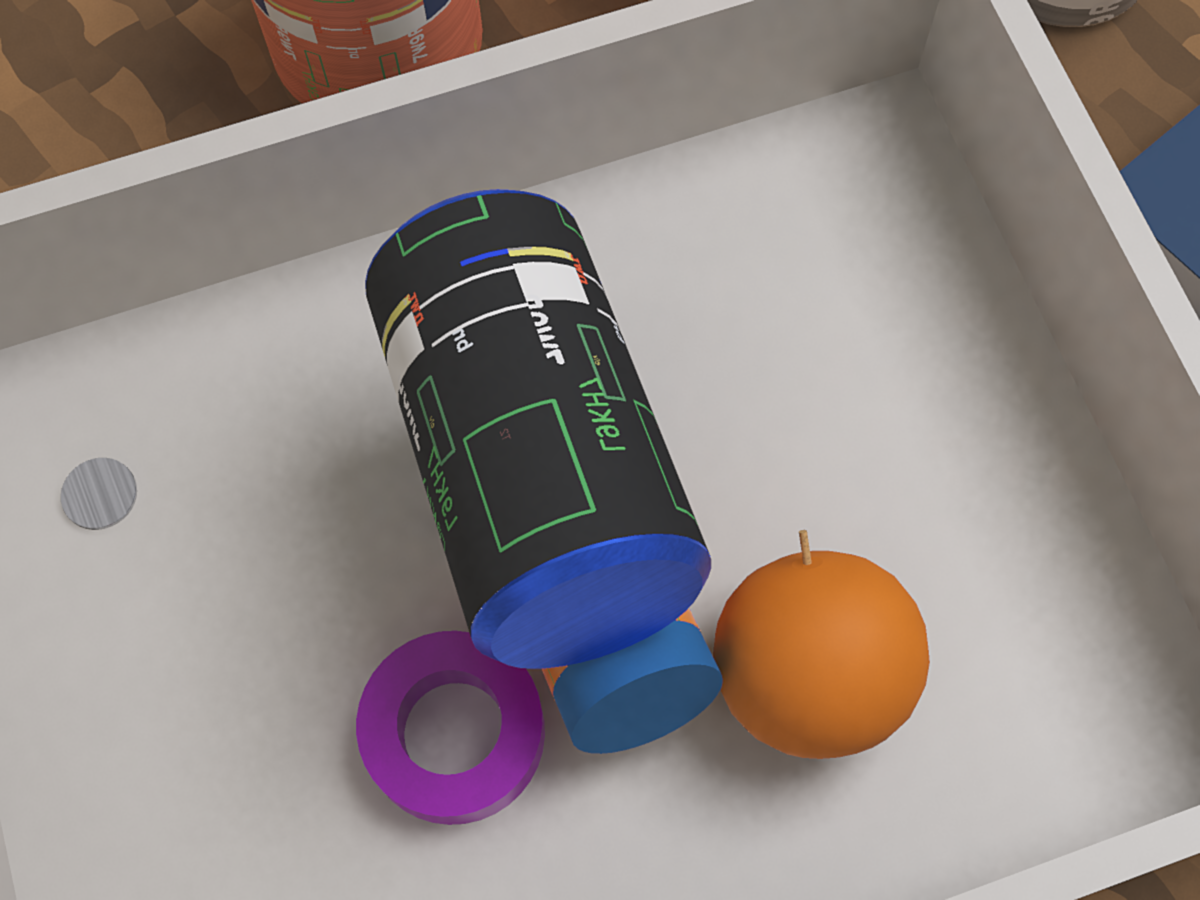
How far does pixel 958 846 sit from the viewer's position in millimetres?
477

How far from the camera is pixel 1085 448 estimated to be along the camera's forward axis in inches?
20.58

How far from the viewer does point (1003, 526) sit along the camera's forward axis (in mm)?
513

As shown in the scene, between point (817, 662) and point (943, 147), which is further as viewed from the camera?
point (943, 147)

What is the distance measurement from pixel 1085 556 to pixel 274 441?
0.273 metres

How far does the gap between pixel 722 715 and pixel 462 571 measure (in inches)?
5.17

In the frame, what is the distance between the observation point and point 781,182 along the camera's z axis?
22.06 inches

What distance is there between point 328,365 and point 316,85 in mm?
101

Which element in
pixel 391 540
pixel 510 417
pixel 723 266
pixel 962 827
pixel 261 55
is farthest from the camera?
pixel 261 55

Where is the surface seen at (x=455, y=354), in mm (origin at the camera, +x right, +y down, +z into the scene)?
(-38, -25, 410)

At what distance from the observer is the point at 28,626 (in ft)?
1.653

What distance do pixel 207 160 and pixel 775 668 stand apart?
0.233 m

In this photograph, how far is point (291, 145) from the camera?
0.489 meters

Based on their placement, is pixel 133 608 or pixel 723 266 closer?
pixel 133 608

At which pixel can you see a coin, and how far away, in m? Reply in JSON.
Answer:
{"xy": [98, 493], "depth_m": 0.518}

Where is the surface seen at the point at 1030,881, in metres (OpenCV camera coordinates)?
(0.112, 0.112, 0.403)

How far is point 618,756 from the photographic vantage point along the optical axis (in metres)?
0.487

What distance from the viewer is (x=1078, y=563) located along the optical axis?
1.668 feet
